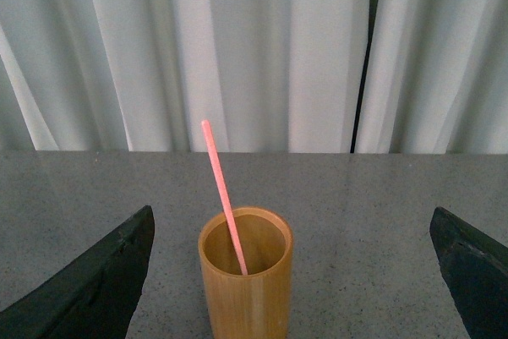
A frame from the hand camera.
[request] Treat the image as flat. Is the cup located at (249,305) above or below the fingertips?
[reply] below
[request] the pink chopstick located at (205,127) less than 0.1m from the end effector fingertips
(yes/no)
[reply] no
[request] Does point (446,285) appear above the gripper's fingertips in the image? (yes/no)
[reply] no
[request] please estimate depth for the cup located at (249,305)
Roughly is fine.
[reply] 0.27m
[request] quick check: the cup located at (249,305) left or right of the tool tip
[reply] left
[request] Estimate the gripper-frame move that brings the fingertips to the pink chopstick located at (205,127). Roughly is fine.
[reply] left by 0.06m, down by 0.07m, forward by 0.19m
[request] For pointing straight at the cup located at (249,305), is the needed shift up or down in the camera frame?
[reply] down
